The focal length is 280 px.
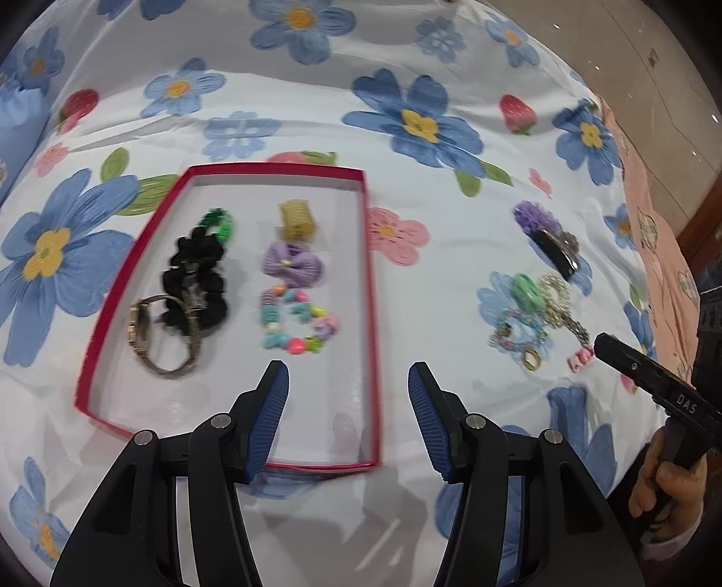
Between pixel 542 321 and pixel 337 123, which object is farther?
pixel 337 123

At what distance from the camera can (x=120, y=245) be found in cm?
20.5

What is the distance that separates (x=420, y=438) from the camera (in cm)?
16.9

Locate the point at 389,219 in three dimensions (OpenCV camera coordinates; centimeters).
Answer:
(4.4, -8.4, 29.1)

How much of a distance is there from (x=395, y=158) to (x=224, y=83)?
1.007ft

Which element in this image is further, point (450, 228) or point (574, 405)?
point (450, 228)

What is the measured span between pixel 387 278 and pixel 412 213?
0.340 feet

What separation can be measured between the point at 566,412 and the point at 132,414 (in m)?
0.35

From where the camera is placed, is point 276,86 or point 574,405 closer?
point 574,405

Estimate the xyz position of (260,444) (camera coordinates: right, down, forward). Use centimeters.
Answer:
(-2.9, 4.8, 7.8)

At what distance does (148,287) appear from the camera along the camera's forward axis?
0.20 meters

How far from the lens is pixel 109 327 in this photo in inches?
6.33

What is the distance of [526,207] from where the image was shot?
35.6 centimetres

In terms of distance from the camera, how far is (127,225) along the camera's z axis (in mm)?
218

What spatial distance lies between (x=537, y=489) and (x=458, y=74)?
0.64m

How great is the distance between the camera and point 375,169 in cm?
33.0

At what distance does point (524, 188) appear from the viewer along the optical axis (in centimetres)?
44.1

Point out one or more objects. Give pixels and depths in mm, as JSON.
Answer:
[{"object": "red tray", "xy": [370, 316], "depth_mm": 194}]
